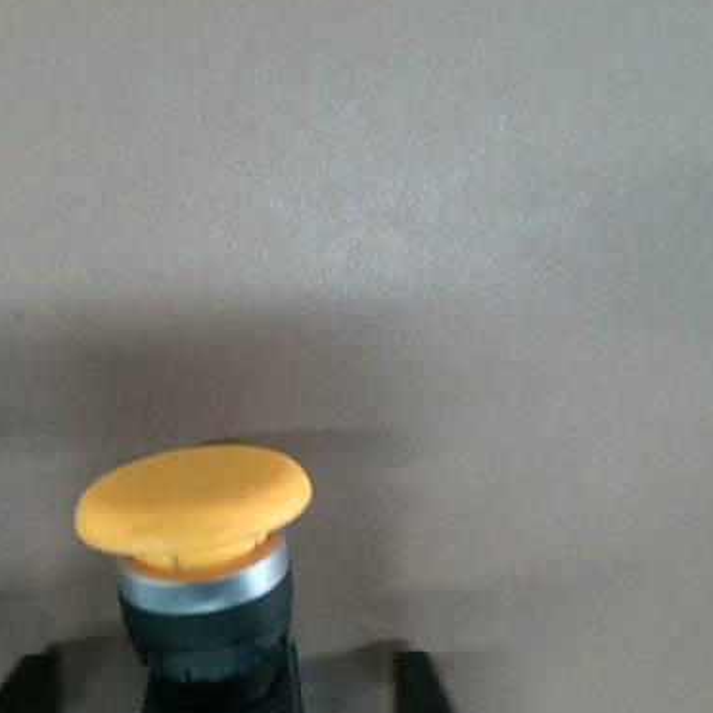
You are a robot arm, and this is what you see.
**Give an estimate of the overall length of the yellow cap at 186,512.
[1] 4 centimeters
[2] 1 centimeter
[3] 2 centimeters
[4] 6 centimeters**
[1] 4 centimeters

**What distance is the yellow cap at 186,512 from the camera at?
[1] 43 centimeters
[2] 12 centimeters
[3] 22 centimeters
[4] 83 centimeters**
[2] 12 centimeters

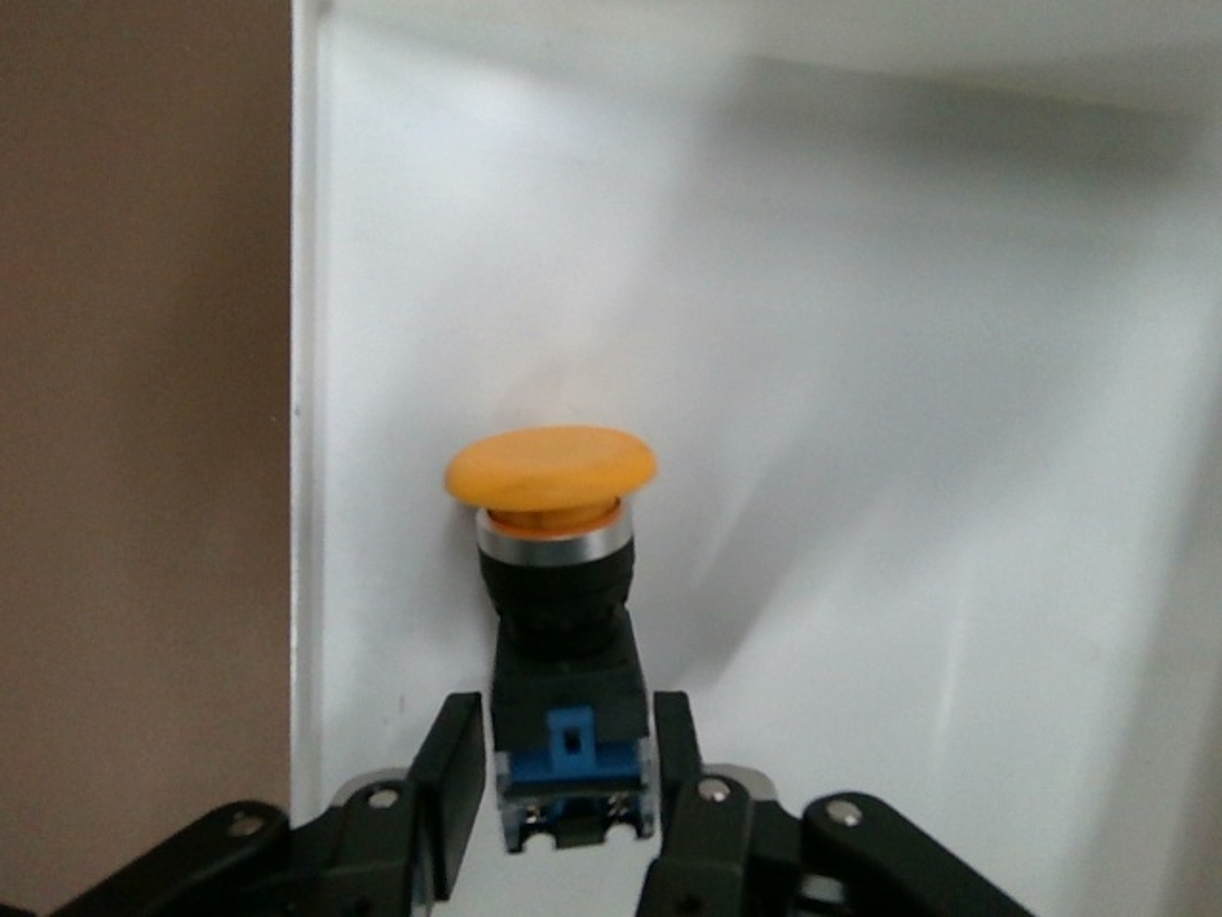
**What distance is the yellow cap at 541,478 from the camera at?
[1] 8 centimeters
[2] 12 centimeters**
[2] 12 centimeters

